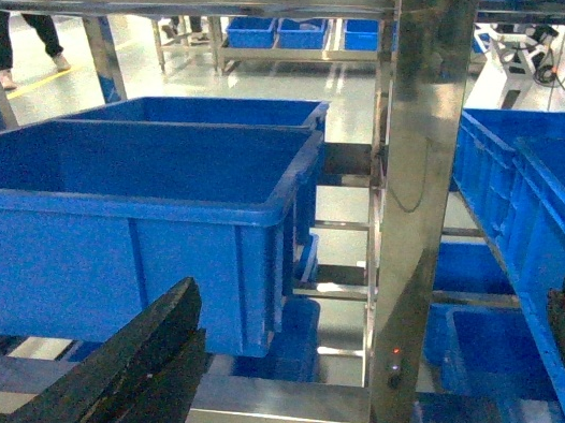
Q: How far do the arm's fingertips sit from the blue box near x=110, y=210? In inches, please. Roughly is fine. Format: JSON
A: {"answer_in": 14}
